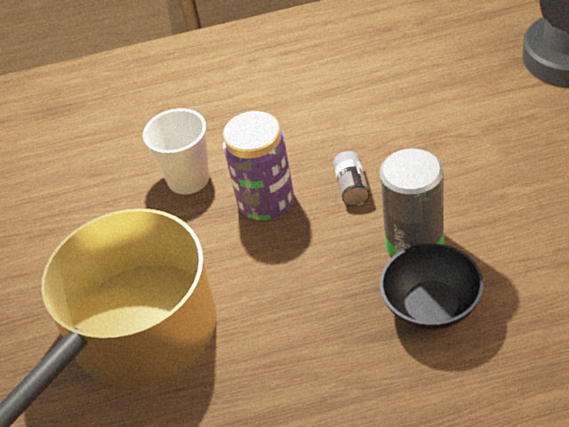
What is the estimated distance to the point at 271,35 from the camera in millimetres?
1372

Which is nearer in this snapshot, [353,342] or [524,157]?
[353,342]

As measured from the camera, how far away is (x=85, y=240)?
1.040m

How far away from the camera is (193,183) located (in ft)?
3.812

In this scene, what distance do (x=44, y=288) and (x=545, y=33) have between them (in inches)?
27.94

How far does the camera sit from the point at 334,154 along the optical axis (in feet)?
3.904

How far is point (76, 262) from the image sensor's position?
104.3cm

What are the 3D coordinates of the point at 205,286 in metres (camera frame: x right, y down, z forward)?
(-0.082, 0.077, 0.987)

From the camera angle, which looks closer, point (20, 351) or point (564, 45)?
point (20, 351)

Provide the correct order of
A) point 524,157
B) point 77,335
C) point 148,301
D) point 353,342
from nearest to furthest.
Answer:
point 77,335 → point 353,342 → point 148,301 → point 524,157

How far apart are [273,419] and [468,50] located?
61.1 centimetres

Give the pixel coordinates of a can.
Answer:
[412,199]

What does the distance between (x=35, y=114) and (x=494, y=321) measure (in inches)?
27.74

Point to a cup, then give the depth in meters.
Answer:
(184, 162), 1.125 meters

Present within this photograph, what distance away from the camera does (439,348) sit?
978 mm

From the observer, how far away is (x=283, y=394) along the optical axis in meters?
0.965

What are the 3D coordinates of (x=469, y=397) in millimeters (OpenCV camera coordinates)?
(184, 182, 935)

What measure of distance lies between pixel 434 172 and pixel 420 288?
134mm

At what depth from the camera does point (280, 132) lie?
3.497 feet
